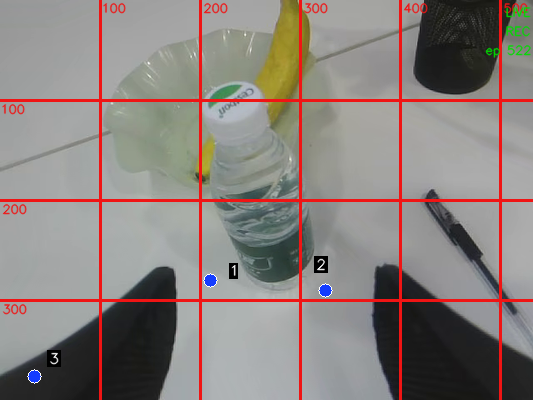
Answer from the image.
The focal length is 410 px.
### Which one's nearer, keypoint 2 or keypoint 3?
keypoint 3

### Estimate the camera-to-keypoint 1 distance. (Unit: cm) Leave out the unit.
34.4

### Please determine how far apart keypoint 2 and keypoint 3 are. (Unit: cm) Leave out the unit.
27.4

